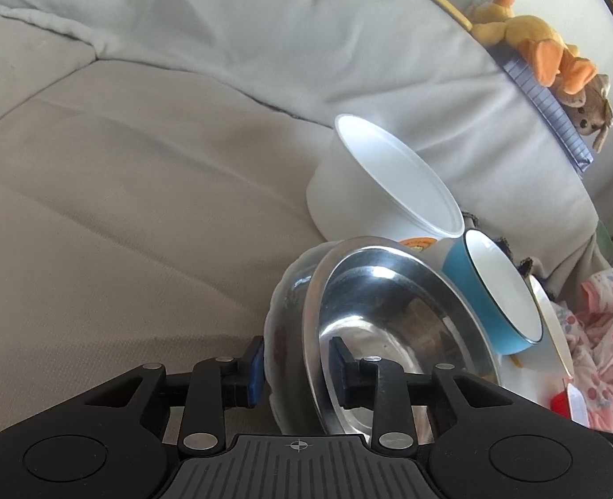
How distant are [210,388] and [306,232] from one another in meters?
0.20

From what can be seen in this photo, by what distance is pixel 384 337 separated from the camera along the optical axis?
0.21m

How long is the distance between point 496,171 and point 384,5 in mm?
357

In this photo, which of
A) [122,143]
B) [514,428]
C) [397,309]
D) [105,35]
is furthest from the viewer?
[105,35]

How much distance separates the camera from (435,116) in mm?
477

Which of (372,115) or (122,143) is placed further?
(372,115)

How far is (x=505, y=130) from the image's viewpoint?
49.5 centimetres

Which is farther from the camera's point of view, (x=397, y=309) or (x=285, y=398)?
(x=397, y=309)

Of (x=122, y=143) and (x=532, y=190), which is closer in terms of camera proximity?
(x=122, y=143)

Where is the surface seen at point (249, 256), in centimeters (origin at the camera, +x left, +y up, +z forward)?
(3.9, -0.5, 22.7)

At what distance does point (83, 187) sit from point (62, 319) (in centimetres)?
10.0

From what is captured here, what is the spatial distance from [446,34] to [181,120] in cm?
41.0

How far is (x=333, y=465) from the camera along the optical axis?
0.05 meters

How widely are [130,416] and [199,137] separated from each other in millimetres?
262

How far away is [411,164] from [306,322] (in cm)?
26.3

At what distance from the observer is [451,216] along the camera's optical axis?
29.3 centimetres

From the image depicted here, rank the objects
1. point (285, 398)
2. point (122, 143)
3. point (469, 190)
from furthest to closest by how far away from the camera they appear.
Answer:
point (469, 190), point (122, 143), point (285, 398)

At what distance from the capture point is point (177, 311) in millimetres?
174

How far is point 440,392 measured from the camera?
0.265 ft

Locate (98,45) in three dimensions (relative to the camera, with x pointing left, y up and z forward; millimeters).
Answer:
(296, 300, 341)

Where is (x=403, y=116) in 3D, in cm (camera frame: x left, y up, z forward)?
(-15.3, 20.9, 47.8)

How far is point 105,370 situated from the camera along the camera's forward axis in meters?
0.13

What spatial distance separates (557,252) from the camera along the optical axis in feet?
2.16
